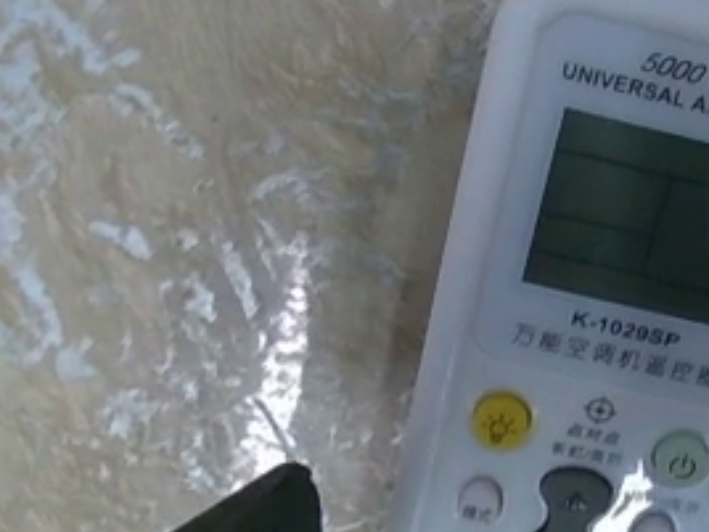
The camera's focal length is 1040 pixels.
(1) Is it more than 0.08m from the camera to the spot at pixel column 697, row 321?
Solution: Yes
(2) 0.16m: is the slim pale-grey plastic remote control near column 660, row 215 farther than that from the camera?
Solution: No
(3) Kindly provide the distance between the spot at pixel column 43, row 88 and the slim pale-grey plastic remote control near column 660, row 215. No need to be exact.
Solution: Roughly 0.09m
(4) Can you measure the spot at pixel column 697, row 321 to the spot at pixel column 297, row 496? No need to be exact.
Solution: Roughly 0.06m
(5) what depth is the spot at pixel column 43, row 88 at
No need to be exact.
Solution: Roughly 0.16m
(6) ok so the spot at pixel column 567, row 490 and the spot at pixel column 398, row 371, which one is further away from the camera in this shot
Solution: The spot at pixel column 398, row 371
(7) I'd like the distance from the camera to the spot at pixel column 376, row 62. No need to be exact.
Solution: Roughly 0.15m
(8) What is the Euclidean distance between the spot at pixel column 567, row 490 and the spot at pixel column 112, row 3? No need to be exact.
Solution: Roughly 0.09m
